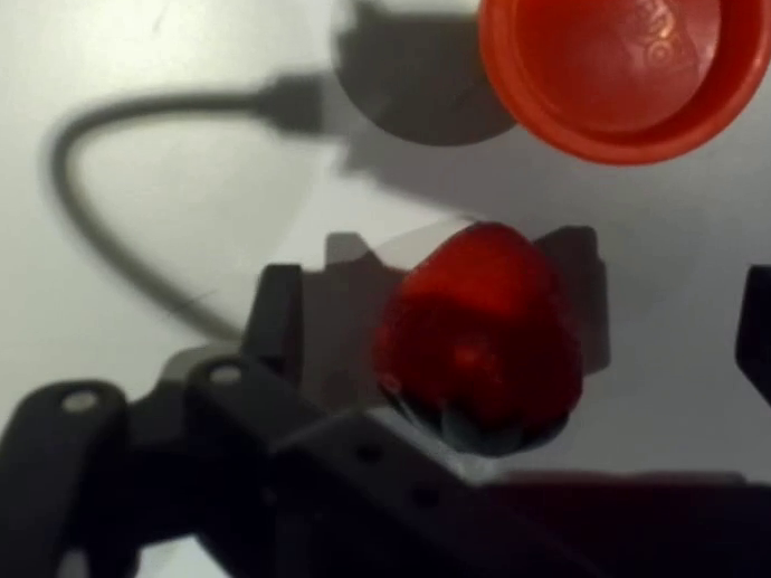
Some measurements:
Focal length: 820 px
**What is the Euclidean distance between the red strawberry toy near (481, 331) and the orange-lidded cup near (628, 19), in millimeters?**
67 millimeters

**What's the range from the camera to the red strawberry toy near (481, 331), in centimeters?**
16.7 centimeters

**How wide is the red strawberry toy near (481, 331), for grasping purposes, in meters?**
0.045 meters

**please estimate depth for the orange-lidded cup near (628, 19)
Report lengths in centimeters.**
14.6 centimeters

